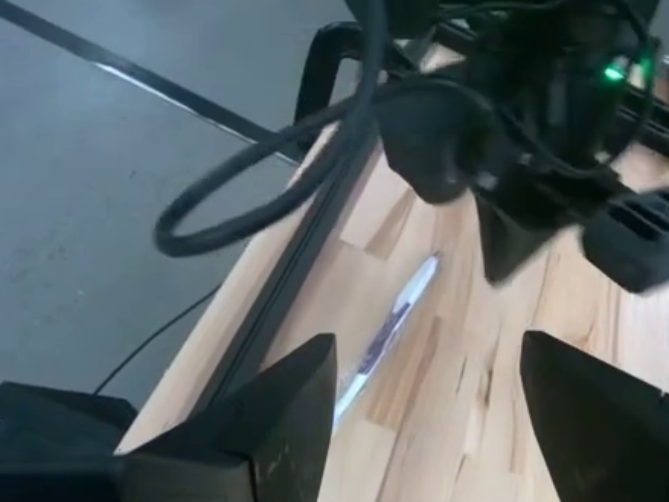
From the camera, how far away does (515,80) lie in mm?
198

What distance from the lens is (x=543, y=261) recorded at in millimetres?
402

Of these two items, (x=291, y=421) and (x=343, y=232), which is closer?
(x=291, y=421)

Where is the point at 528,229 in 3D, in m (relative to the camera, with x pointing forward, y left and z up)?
(0.223, -0.091, 0.010)

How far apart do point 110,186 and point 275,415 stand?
55.97 inches

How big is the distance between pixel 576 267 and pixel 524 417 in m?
0.15

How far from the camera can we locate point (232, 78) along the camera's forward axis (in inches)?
65.54

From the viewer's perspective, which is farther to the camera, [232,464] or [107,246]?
[107,246]

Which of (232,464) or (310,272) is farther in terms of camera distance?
(310,272)

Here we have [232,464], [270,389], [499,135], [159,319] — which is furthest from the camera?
[159,319]

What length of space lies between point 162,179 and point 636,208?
1.36 metres

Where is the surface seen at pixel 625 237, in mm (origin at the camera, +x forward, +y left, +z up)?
(171, -107, 5)

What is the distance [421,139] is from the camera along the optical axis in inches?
7.41

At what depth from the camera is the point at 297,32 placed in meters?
1.86

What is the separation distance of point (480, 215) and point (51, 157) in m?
1.38

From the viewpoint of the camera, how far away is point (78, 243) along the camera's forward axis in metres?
1.25

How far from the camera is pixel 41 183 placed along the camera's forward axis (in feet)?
4.34

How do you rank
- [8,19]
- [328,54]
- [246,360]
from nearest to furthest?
[246,360] → [328,54] → [8,19]

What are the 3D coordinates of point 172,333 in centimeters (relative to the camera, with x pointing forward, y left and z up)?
(118.1, 36.9, -19.1)

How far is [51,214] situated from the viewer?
4.210ft

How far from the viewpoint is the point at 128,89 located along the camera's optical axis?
154.9cm

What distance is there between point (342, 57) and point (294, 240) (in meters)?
0.21

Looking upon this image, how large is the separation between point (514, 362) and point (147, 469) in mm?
347
